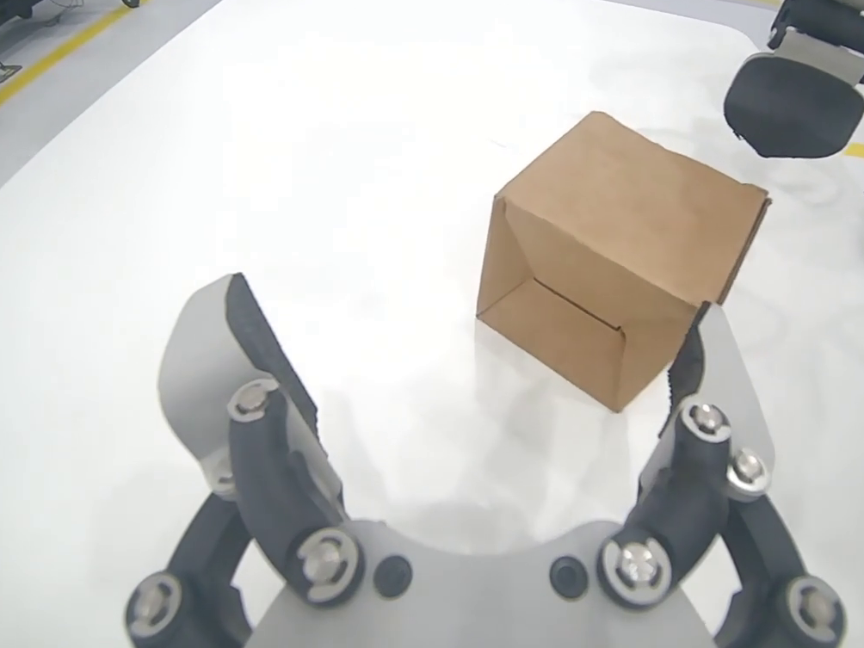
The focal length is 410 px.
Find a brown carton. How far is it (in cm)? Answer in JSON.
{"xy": [613, 237], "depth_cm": 13.6}
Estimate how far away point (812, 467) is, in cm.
17.7
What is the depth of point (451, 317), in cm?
20.5
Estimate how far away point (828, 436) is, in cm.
18.7
